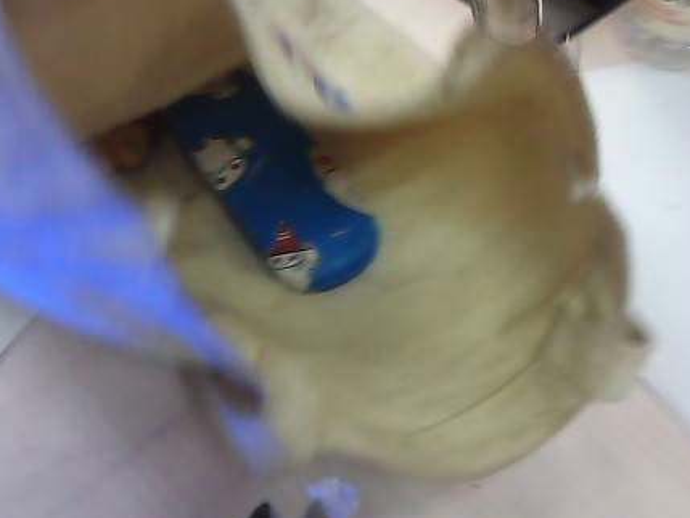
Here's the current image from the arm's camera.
Say the depth of the spot at pixel (383, 304). Give it in mm.
roughly 347 millimetres
The spot at pixel (282, 348) from the spot at pixel (554, 423), distance? Give it in mm.
roughly 123 millimetres
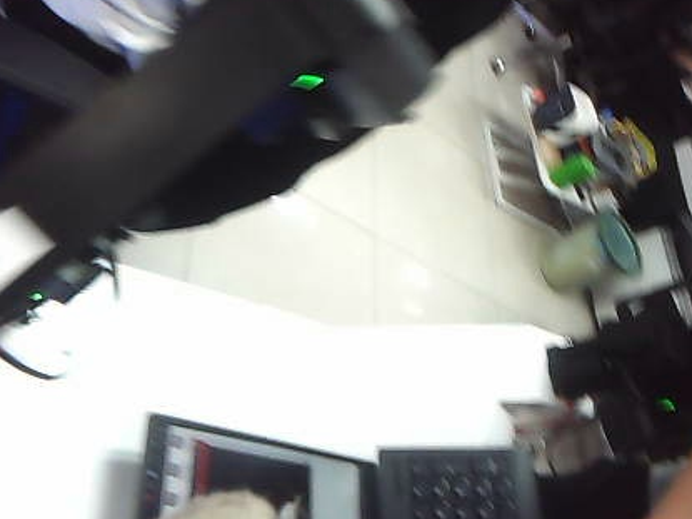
Say the depth of the spot at pixel (416, 481). Give it in mm.
roughly 557 millimetres
The spot at pixel (392, 428) from the spot at pixel (616, 62), distance? Give it in mm.
roughly 1303 millimetres
